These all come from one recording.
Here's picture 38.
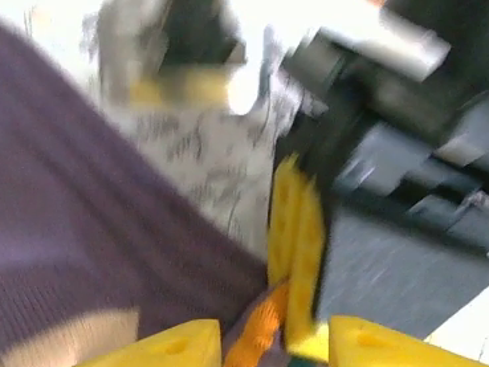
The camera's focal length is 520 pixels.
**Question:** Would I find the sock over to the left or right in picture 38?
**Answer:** Left

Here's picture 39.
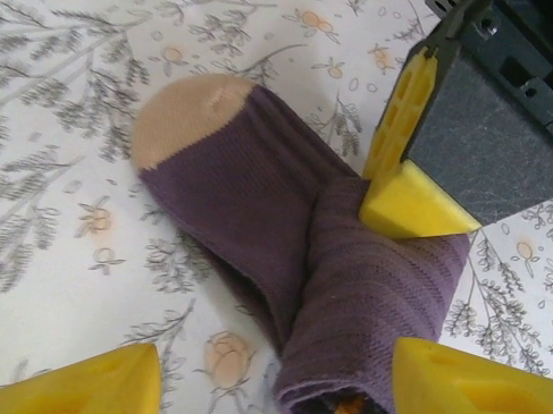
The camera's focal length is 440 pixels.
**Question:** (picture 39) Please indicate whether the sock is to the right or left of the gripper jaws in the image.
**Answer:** Right

